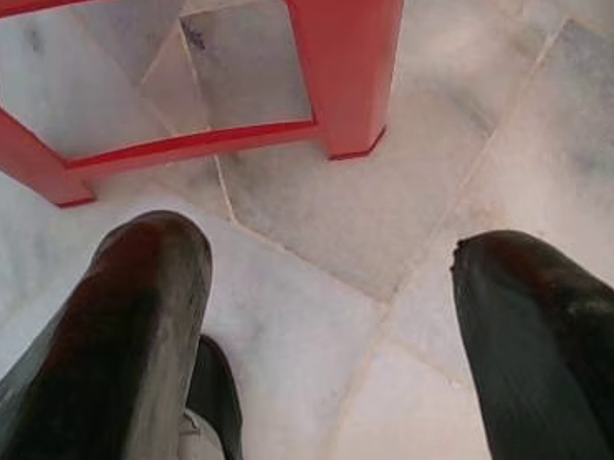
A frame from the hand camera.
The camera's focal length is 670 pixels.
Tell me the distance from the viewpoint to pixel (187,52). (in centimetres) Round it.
65
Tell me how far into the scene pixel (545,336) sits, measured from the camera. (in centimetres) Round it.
7
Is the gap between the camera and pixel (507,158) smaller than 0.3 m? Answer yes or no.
no
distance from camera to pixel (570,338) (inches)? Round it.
3
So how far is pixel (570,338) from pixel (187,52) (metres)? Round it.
0.63
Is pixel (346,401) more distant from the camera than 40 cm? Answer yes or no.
yes
